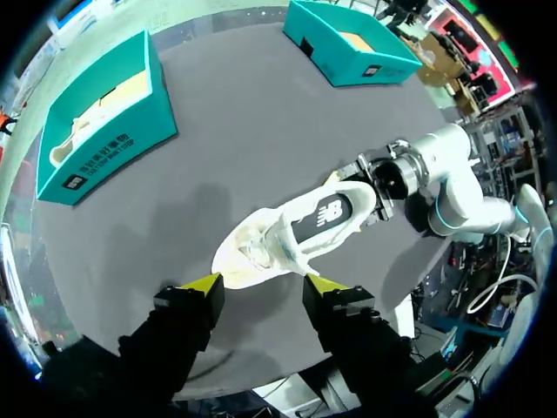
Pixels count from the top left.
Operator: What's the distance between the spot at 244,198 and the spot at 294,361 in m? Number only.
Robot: 0.388
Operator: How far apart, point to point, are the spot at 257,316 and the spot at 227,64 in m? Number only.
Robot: 0.588
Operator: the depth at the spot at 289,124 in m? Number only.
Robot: 0.363
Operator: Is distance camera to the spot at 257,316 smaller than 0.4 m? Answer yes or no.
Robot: yes
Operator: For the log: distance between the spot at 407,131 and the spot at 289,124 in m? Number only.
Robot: 0.392
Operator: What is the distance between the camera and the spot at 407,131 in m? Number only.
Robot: 0.420
